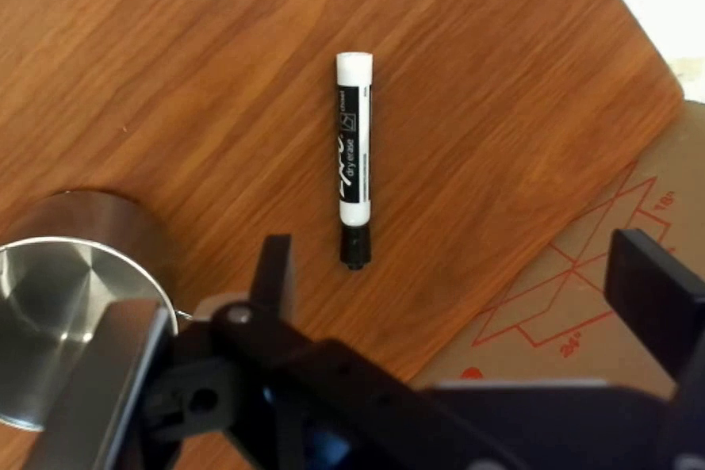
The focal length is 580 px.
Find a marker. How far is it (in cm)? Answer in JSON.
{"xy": [354, 63], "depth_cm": 29.9}
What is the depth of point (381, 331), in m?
0.368
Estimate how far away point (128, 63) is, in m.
0.285
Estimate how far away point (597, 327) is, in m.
0.322
